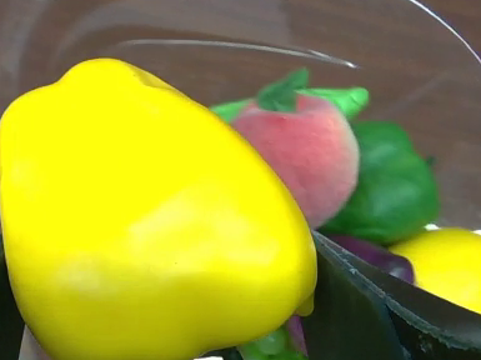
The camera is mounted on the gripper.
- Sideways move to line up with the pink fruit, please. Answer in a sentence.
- The lateral offset of the pink fruit from the gripper fingertips is 6.6 centimetres right.
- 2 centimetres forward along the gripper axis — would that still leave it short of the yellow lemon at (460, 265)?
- yes
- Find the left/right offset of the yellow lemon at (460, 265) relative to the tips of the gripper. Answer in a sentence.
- The lateral shift required before the jaws line up with the yellow lemon at (460, 265) is 15.6 centimetres right.
